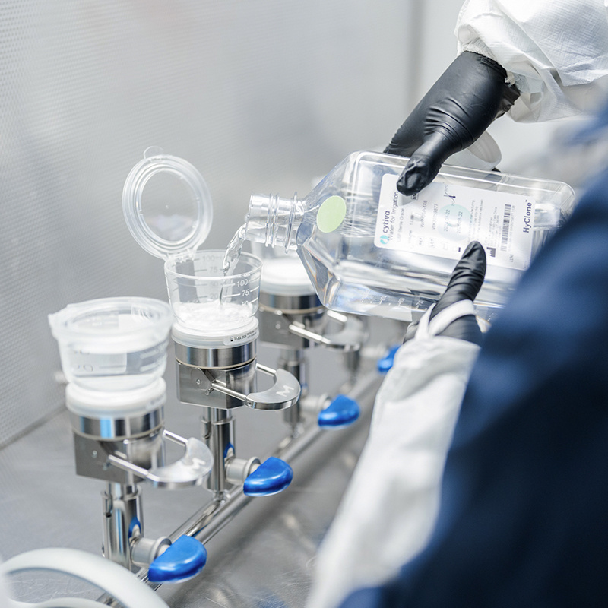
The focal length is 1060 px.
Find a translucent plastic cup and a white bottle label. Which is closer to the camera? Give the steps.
Translucent plastic cup: at (112, 341), depth ~ 56.4 cm
White bottle label: at (456, 223), depth ~ 64.8 cm
Depths: 56.4 < 64.8
Closer: translucent plastic cup
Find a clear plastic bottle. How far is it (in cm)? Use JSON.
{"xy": [410, 233], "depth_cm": 64.9}
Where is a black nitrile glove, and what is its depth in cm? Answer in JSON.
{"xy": [450, 117], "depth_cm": 69.8}
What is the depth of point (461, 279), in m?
0.582
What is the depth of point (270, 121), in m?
0.915
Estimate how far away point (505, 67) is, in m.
0.702
